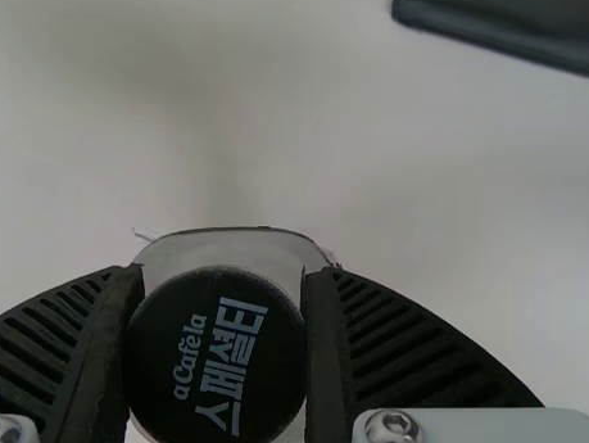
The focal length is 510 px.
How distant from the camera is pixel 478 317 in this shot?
13.03 inches

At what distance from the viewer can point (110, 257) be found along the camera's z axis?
12.67 inches

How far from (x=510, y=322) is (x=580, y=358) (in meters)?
0.050

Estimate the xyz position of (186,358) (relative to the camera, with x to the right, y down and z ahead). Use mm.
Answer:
(-21, 27, 96)

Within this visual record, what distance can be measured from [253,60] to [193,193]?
10.2cm

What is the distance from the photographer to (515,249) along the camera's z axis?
0.341m

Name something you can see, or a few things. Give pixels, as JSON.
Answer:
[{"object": "coffee bottle", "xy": [239, 248]}]

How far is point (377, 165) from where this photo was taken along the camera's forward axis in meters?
0.345

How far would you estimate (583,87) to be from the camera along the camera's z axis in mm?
364

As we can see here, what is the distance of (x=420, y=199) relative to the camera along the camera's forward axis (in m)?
0.343

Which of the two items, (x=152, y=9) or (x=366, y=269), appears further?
(x=152, y=9)

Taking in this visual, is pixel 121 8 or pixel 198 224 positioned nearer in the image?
pixel 198 224

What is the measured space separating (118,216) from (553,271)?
11.36 inches

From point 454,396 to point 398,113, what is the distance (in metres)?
0.298

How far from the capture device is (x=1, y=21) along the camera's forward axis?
0.346 m

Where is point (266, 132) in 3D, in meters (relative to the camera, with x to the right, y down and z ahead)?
(-0.020, -0.059, 0.344)

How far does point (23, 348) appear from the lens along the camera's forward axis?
0.081 metres

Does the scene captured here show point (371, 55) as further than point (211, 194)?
Yes
